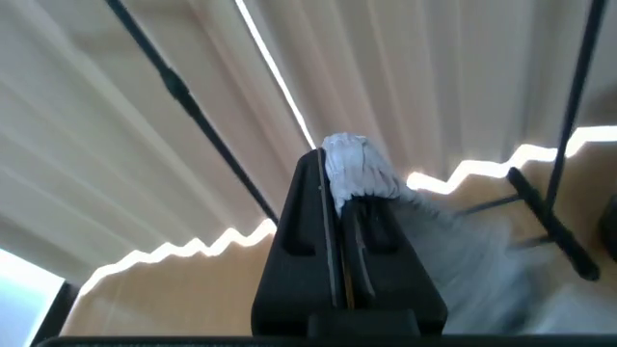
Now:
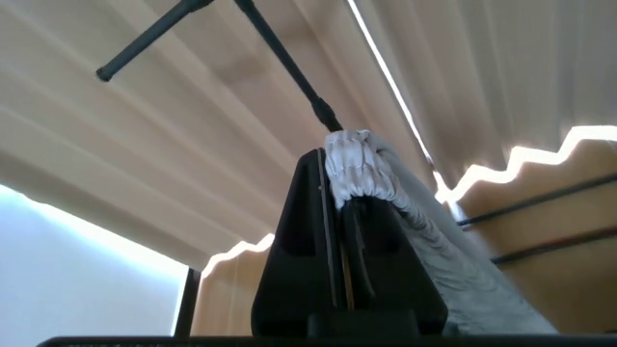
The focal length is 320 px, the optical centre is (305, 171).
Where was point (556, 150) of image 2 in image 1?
[445, 180]
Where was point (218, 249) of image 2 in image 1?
[105, 259]
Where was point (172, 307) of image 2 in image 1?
[28, 330]
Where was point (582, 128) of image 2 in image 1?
[470, 163]
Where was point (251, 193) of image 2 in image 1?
[138, 194]
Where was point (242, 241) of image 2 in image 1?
[135, 250]
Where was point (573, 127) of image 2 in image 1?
[462, 161]
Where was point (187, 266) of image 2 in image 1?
[63, 279]
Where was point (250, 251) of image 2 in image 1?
[142, 262]
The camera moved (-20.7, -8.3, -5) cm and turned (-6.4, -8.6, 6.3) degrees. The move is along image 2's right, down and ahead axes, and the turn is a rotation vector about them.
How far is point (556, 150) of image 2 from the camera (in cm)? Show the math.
Match in image 1: (445, 180)
Lens distortion: small
With the camera's turn undone = (445, 180) rotated by (6.4, 8.6, -6.3) degrees = (506, 124)
Parallax in x = 506 − 556 = -50 px
Pixels from centre = 506 − 305 = 201 px
Depth = (focal length × move right − pixels from centre × move ahead) / parallax = (320 × (-20.7) − 201 × (-5)) / (-50) = (-6624 − (-1005)) / (-50) = -5619 / (-50) = 112.4 cm
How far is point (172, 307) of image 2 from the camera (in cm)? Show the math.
Match in image 1: (28, 330)
Lens distortion: small
With the camera's turn undone = (28, 330) rotated by (6.4, 8.6, -6.3) degrees = (127, 297)
Parallax in x = 127 − 172 = -45 px
Pixels from centre = 127 − 305 = -178 px
Depth = (focal length × move right − pixels from centre × move ahead) / parallax = (320 × (-20.7) − (-178) × (-5)) / (-45) = (-6624 − 890) / (-45) = -7514 / (-45) = 167.0 cm
